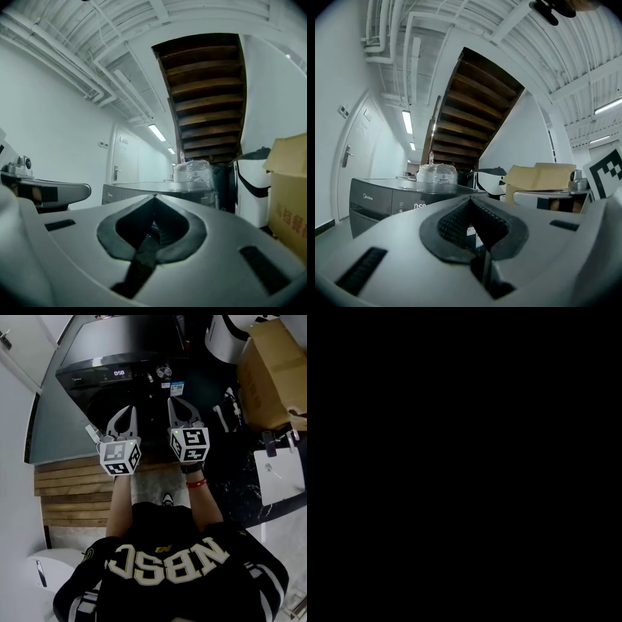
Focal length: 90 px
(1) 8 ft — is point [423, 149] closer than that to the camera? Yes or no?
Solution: yes
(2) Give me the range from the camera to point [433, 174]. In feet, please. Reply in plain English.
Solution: The photo places point [433, 174] at a depth of 3.7 ft.
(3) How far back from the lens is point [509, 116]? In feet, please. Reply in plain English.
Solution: Point [509, 116] sits 5.6 ft from the camera.
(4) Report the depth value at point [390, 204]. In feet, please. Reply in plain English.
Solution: Relative to the camera, point [390, 204] sits at a depth of 0.7 ft.
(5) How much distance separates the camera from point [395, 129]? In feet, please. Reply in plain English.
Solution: From the lens, point [395, 129] is about 8.1 ft away.
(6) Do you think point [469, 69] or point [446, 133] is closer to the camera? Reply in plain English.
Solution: Weighing point [469, 69] against point [446, 133] for camera distance, the nearer is point [469, 69].
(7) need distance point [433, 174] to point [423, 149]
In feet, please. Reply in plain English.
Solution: Point [433, 174] and point [423, 149] sit about 3.3 ft from each other.
